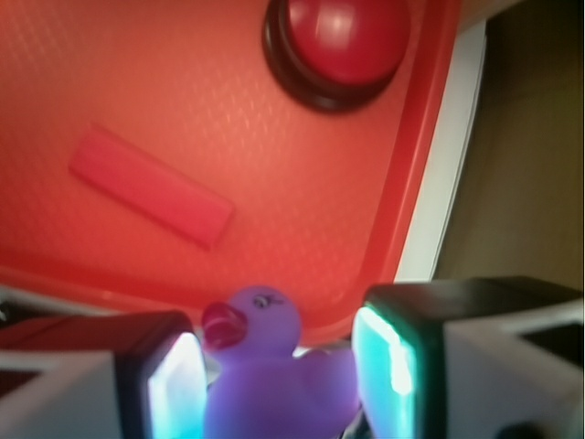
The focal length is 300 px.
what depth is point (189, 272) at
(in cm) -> ~18.8 cm
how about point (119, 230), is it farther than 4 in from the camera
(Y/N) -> Y
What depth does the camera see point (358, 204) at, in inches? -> ~7.9 in
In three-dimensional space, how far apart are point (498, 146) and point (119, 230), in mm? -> ~253 mm
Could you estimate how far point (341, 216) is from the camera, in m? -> ~0.201 m
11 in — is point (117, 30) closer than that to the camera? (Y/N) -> Y
